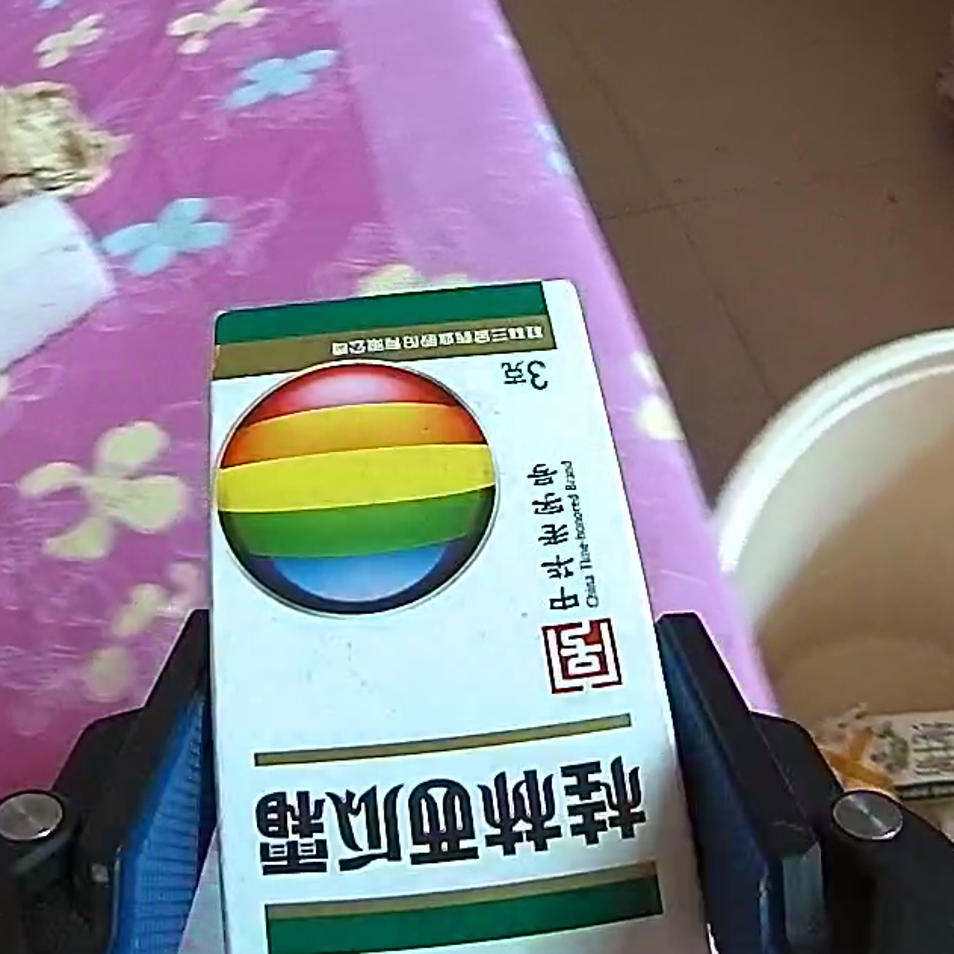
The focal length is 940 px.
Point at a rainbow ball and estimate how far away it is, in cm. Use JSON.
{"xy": [356, 484], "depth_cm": 10.9}
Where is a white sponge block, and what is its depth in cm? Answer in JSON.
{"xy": [20, 272], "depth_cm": 25.8}
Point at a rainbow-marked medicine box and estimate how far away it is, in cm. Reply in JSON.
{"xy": [457, 859], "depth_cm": 8.6}
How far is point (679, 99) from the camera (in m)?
1.004
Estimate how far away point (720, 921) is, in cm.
7.7
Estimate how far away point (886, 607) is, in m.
0.459
